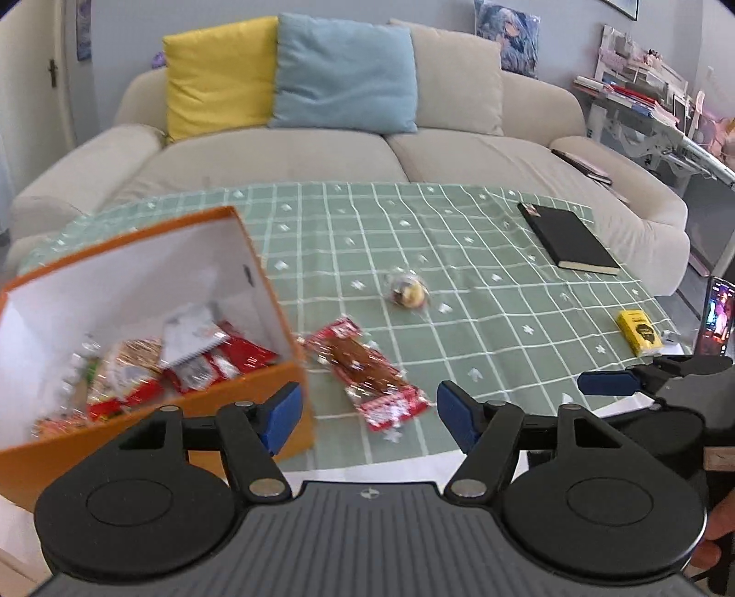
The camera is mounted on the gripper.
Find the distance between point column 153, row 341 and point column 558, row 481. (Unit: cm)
31.4 cm
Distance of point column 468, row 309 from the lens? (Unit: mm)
399 mm
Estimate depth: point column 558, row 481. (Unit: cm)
5.6 cm
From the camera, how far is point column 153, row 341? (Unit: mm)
266 mm
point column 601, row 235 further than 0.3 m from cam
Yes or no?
yes
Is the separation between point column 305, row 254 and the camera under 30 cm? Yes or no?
no
